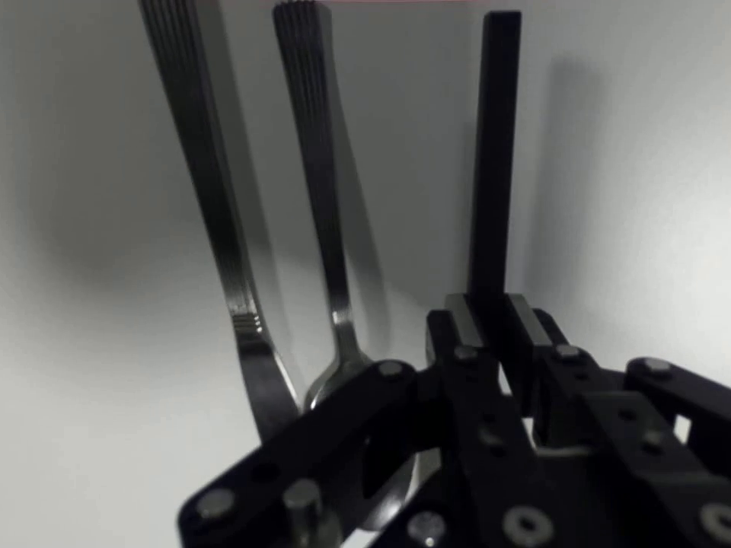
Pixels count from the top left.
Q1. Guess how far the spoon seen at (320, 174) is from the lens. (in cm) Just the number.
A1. 17.2

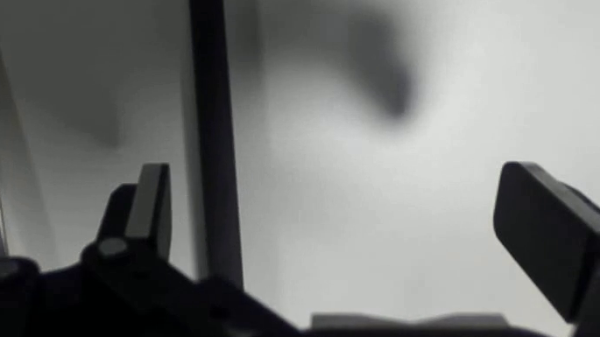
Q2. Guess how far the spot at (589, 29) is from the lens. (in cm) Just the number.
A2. 19.4

